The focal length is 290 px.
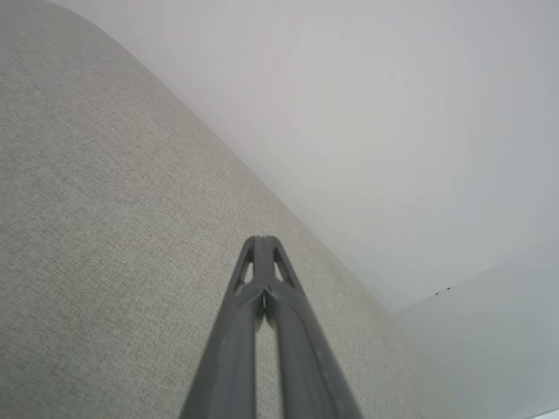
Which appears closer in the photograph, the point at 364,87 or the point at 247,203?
the point at 247,203

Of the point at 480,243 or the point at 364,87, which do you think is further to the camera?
the point at 480,243

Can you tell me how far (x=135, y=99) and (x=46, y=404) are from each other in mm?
316

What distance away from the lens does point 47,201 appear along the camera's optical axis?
0.183m

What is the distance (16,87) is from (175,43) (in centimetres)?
39.5

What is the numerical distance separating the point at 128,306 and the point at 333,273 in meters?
0.321

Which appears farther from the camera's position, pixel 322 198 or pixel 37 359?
pixel 322 198

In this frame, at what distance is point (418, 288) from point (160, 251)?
0.822 meters

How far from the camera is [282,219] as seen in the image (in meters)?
0.432

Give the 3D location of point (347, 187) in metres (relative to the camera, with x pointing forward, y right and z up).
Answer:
(0.689, 0.160, 0.054)

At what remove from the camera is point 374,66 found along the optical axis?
52.8cm

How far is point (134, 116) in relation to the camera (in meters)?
0.314

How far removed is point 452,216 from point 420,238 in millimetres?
91

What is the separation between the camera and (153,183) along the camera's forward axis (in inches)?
10.49

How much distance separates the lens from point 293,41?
1.717ft

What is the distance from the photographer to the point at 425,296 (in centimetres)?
87.3

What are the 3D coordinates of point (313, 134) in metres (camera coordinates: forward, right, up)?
(0.625, 0.073, 0.163)

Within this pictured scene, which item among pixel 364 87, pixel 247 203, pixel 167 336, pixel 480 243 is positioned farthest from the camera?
pixel 480 243

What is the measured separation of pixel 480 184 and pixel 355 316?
17.58 inches

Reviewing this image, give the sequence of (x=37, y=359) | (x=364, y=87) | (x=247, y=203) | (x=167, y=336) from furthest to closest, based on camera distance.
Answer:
1. (x=364, y=87)
2. (x=247, y=203)
3. (x=167, y=336)
4. (x=37, y=359)

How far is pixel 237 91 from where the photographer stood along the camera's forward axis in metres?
0.585

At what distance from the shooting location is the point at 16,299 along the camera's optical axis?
14.4cm

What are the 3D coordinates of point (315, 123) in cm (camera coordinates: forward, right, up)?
(61.2, 7.5, 18.3)
